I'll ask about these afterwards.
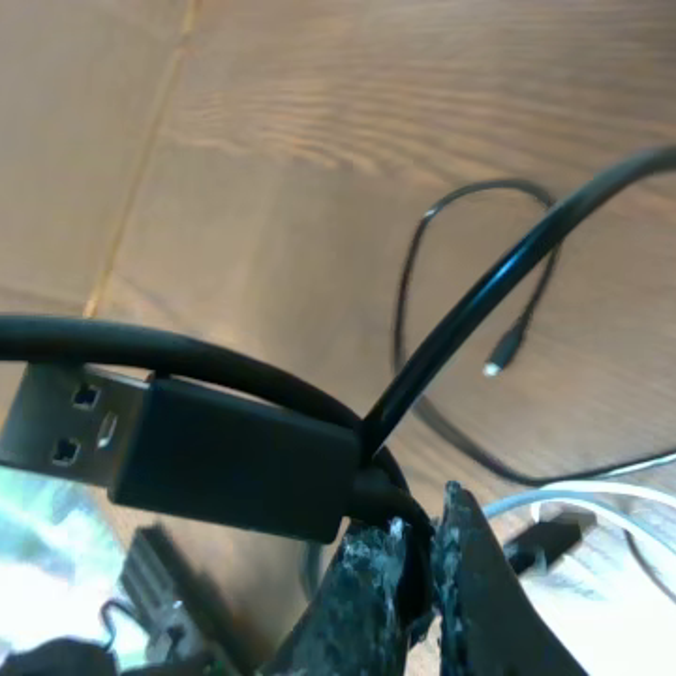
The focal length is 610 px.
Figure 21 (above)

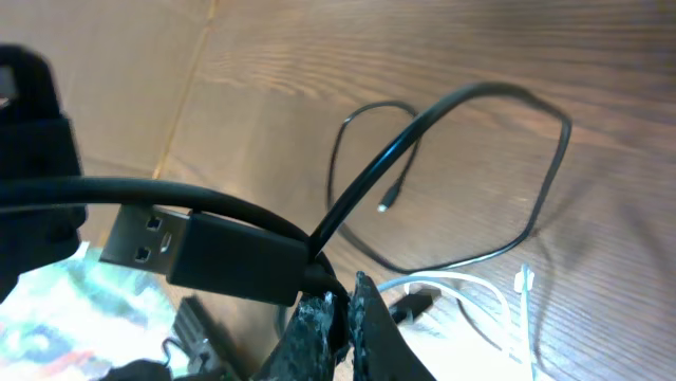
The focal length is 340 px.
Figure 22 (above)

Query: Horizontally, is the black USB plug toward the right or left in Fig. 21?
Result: left
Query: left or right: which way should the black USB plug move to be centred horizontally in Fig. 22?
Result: right
